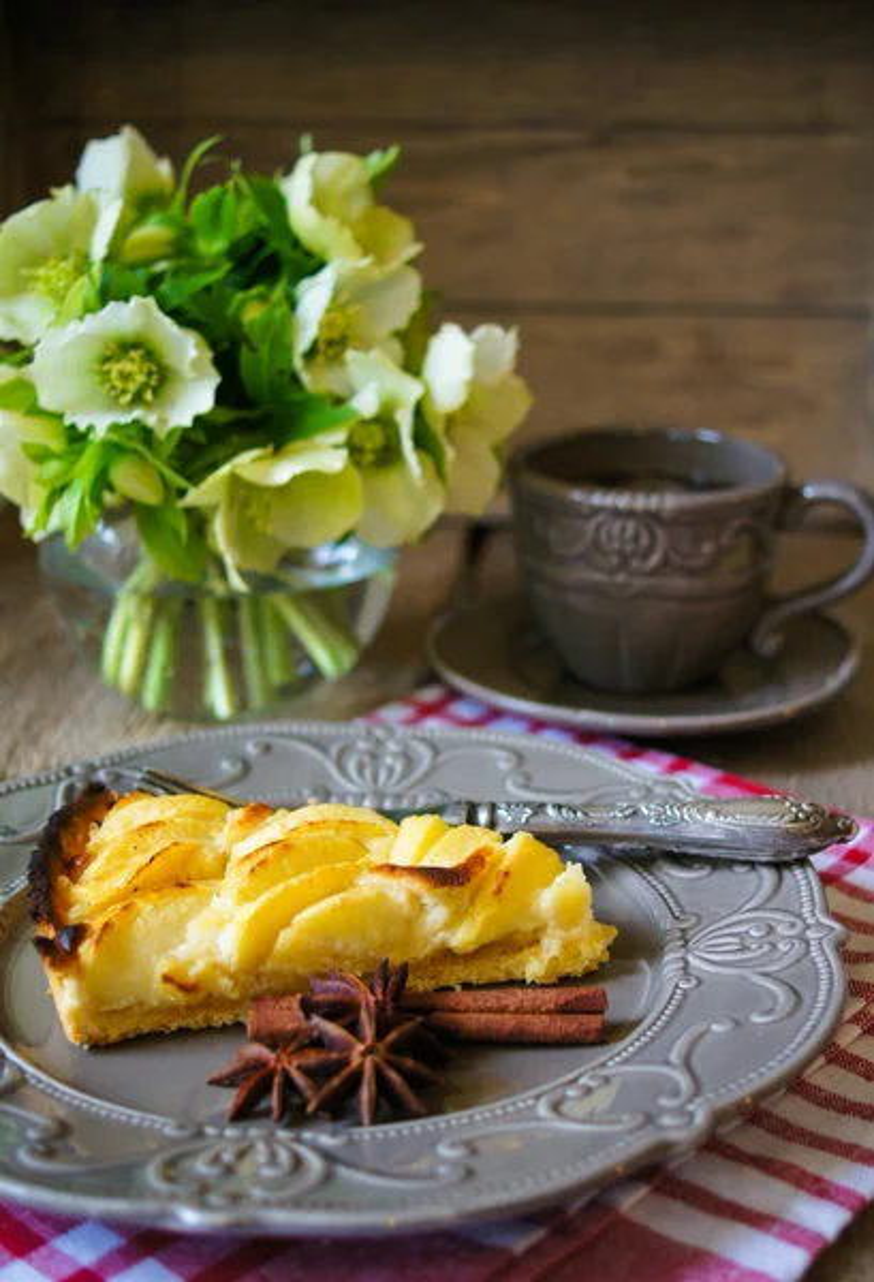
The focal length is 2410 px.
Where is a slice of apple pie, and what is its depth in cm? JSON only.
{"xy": [283, 907], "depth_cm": 55.6}
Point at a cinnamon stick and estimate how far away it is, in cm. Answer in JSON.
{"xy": [466, 1015], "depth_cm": 54.4}
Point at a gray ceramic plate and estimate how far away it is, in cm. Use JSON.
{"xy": [701, 710], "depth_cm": 74.7}
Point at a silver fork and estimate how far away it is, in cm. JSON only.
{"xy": [635, 823], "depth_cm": 60.9}
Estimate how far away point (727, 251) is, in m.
0.990
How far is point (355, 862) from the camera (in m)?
0.574
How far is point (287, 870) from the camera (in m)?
0.566
